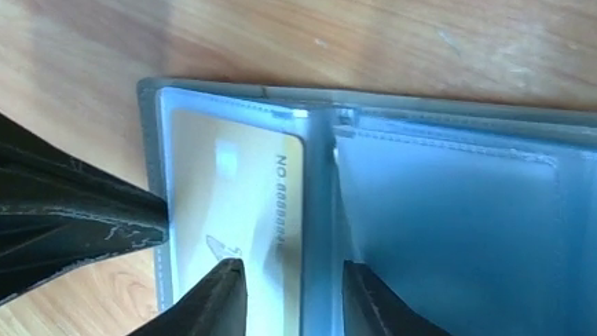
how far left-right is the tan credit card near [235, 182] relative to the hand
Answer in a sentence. Relative to the jaws, the side-to-side position of the tan credit card near [235, 182] is 11 mm to the left.
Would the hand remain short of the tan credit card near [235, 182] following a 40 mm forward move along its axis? No.
